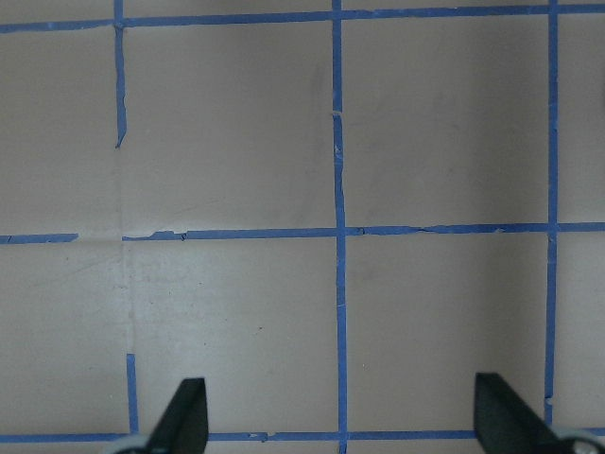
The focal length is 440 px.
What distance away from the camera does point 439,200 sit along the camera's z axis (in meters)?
0.49

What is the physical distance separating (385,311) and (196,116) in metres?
0.31

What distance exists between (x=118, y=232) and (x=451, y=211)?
38.0cm

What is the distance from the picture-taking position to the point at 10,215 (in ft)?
1.66

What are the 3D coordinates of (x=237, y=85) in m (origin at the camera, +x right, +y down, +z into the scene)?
(-0.075, -0.158, 0.492)

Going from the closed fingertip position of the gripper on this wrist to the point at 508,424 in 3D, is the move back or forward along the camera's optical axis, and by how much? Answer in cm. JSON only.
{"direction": "back", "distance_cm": 4.0}

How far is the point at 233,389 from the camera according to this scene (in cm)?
51.4

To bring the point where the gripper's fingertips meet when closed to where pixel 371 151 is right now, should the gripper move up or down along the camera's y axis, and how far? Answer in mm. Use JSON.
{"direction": "up", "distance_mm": 142}

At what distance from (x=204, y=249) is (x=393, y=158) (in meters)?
0.24

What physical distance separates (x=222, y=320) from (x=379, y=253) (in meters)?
0.20

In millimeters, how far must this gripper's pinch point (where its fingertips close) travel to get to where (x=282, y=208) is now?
351

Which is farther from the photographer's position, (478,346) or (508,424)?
(478,346)

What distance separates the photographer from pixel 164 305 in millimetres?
510

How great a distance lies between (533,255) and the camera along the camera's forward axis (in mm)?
497

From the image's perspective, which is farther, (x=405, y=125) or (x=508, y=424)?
(x=405, y=125)

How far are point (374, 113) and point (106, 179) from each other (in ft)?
1.03

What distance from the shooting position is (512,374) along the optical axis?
1.660 ft

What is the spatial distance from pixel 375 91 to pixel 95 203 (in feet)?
1.12

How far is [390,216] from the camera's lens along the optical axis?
498 millimetres

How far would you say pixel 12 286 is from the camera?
512mm

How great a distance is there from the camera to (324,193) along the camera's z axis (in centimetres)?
49.7

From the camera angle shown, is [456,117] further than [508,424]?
Yes

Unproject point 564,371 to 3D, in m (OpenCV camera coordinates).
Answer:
(0.300, 0.166, 0.504)

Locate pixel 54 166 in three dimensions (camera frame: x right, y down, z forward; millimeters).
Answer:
(-286, -69, 502)

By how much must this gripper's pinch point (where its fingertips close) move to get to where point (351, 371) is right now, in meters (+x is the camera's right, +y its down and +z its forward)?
(0.042, 0.110, 0.350)
